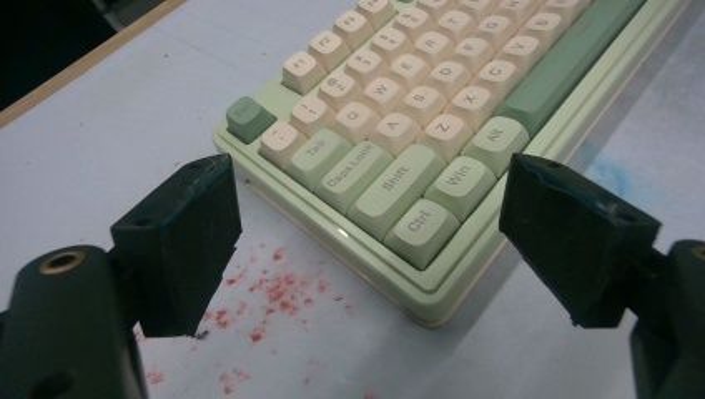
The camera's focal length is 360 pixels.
What translation vector, in centimetres, points from the camera to the green space bar? Axes: x right, y down, z forward.
Answer: [7.8, -4.5, 14.6]
What is the position of the Ctrl key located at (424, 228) in centimetres, measured from the camera along the axes x right, y down, z forward?
Answer: [2.4, 1.0, 12.3]
